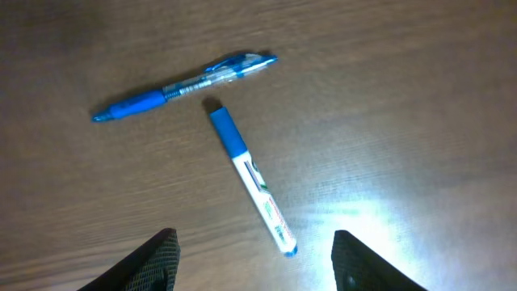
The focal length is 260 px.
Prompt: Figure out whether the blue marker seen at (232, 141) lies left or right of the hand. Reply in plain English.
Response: left

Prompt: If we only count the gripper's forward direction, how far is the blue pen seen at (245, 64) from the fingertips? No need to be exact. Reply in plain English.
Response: Something like 13 cm.

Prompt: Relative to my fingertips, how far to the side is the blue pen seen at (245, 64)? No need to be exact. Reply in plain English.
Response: Approximately 1 cm left.

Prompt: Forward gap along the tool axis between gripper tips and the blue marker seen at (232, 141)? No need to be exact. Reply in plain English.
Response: 11 cm or so.

